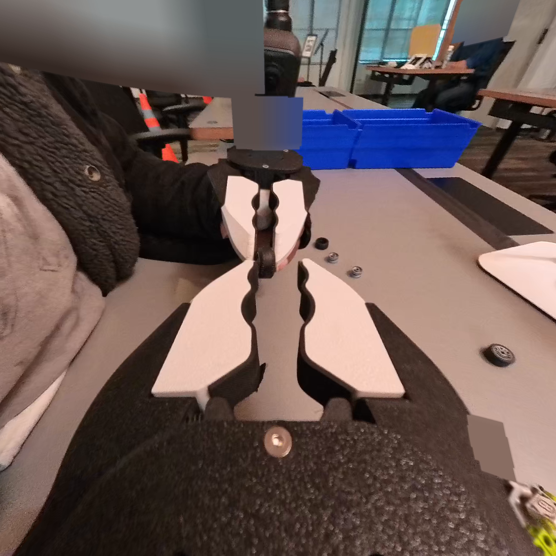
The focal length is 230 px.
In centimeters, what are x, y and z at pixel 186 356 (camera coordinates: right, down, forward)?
(-2.9, 2.4, 7.2)

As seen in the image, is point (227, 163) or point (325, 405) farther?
point (227, 163)

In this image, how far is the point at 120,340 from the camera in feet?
0.805

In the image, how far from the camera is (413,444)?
2.07 inches

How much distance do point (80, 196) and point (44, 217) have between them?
1.33 inches

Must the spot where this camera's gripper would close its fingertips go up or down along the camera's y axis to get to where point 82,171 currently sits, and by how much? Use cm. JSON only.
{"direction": "up", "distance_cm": 8.6}

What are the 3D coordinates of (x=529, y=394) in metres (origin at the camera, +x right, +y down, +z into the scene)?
(0.222, 0.103, 0.206)

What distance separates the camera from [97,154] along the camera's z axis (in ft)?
0.725

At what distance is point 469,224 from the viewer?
41.4 cm

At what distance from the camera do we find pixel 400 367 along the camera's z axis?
0.069 m

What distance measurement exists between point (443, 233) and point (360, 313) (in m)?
0.401

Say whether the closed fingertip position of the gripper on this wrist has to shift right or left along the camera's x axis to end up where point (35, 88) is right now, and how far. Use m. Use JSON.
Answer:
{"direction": "left", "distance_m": 0.182}

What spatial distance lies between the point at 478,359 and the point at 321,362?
251mm

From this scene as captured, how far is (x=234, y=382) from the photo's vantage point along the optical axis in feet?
0.225

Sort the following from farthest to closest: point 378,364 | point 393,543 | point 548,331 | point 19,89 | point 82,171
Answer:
point 548,331
point 82,171
point 19,89
point 378,364
point 393,543

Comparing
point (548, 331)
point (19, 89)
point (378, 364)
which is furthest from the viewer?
point (548, 331)

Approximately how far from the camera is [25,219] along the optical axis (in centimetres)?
17.0

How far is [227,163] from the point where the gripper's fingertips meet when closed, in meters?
0.128

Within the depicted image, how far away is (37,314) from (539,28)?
6157 millimetres

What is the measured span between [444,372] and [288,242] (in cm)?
19.6

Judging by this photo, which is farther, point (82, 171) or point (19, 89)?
point (82, 171)

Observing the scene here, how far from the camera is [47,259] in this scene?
0.605ft

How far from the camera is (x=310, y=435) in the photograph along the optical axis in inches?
1.98

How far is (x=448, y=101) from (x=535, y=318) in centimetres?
382.3

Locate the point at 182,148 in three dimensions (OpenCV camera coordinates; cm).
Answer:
(-50.3, -68.7, 123.3)

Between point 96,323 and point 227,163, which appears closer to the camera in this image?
point 227,163

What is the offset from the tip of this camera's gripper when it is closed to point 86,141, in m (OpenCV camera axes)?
(-0.172, -0.114, 0.065)
